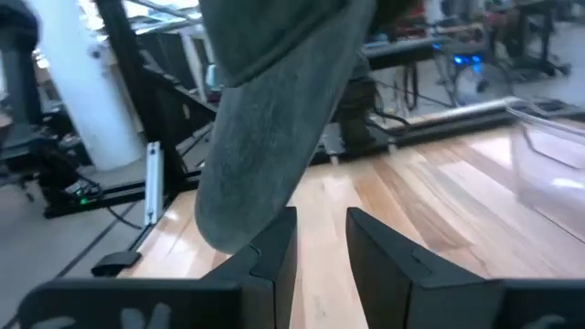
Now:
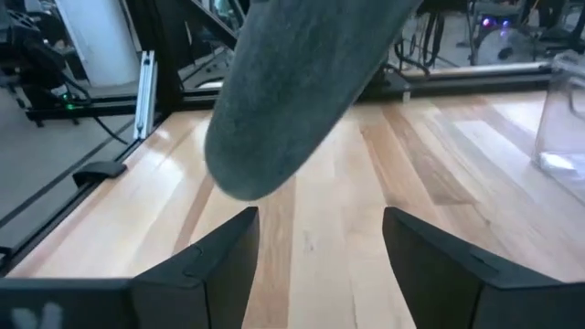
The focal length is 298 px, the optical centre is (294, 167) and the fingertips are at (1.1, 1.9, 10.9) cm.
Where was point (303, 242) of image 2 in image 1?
[315, 308]
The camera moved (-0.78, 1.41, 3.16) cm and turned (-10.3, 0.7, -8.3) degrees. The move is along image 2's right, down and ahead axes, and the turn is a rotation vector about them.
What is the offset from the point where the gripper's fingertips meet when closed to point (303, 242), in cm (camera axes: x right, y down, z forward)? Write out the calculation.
In image 1: (315, 308)
Lens distortion: small
Corrected for the turn = (315, 308) rotated by (10.3, -0.7, 8.3) degrees = (295, 248)
Shift in x = 295 - 303 = -8 px, too small to triangulate
Estimated depth ≈ 24.7 cm
Right of the camera = (x - centre x) · depth / focal length = (303 - 294) · 24.7 / 298 = 0.7 cm
Down from the camera = (y - centre y) · depth / focal length = (242 - 167) · 24.7 / 298 = 6.2 cm
From the fingertips = (right, down, depth) - fingertips = (0.7, 6.2, 24.7) - (1.1, 1.9, 10.9) = (-0.4, 4.3, 13.8) cm
If I closed now, would that point be between the fingertips? no
